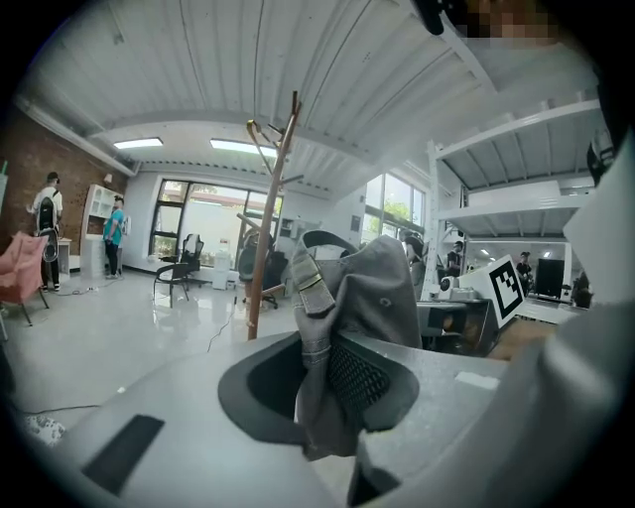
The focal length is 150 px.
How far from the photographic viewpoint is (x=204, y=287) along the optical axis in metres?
3.007

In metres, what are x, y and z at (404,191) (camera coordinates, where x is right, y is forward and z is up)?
(3.702, 5.558, 2.679)

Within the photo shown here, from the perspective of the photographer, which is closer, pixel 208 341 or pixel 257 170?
pixel 208 341

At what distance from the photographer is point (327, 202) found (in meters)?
4.101

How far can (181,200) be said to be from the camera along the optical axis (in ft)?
10.069

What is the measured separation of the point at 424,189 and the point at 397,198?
2023 millimetres

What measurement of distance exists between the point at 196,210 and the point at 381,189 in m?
6.015

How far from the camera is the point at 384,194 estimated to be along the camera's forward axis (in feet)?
16.774

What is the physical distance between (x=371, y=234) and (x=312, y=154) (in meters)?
3.287

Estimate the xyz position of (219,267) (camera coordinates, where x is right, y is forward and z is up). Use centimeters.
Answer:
(-223.7, 308.2, -28.8)

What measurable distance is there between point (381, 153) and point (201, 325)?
3719mm

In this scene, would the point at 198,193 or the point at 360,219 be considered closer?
the point at 198,193

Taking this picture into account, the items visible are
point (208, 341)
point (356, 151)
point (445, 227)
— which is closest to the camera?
point (208, 341)

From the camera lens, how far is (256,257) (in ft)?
1.544

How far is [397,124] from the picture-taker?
1.443 m

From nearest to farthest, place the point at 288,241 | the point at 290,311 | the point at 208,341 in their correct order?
the point at 208,341 → the point at 290,311 → the point at 288,241

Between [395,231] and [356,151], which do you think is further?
[395,231]

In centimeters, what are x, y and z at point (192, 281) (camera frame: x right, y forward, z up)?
(-300.7, 299.0, -64.2)

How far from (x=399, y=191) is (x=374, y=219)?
2.038 m

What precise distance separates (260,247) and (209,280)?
12.123ft

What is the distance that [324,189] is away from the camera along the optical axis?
397.9cm

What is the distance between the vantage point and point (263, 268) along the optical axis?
1.579 feet

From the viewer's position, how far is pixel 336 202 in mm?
4172
